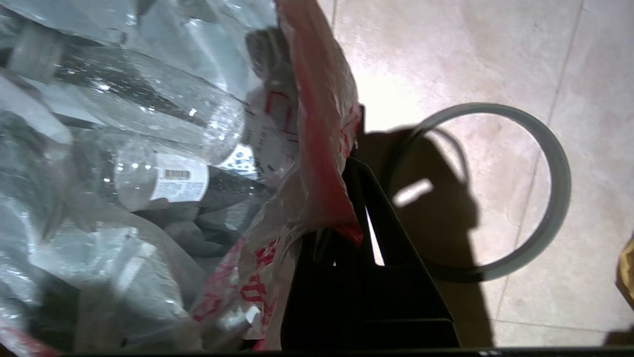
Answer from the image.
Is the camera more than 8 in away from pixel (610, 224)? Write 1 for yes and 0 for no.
1

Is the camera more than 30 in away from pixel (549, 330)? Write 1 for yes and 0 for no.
0

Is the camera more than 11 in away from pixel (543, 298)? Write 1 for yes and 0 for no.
1

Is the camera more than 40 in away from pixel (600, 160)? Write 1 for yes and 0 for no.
0

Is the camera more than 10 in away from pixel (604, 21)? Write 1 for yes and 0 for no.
1

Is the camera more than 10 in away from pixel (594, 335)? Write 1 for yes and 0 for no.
1

